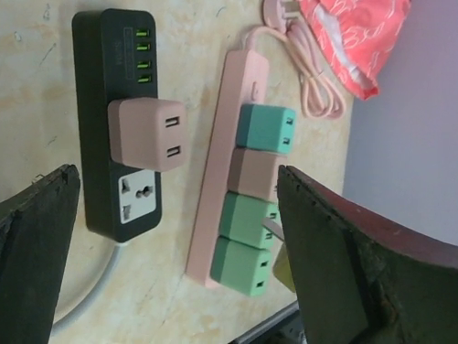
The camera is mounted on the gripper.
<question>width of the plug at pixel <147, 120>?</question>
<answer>Around 4.8 cm across.</answer>
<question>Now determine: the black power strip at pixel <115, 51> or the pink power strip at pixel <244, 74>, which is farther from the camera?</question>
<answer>It would be the pink power strip.</answer>
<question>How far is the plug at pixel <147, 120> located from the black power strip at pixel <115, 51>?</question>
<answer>About 5.5 cm, straight-line.</answer>
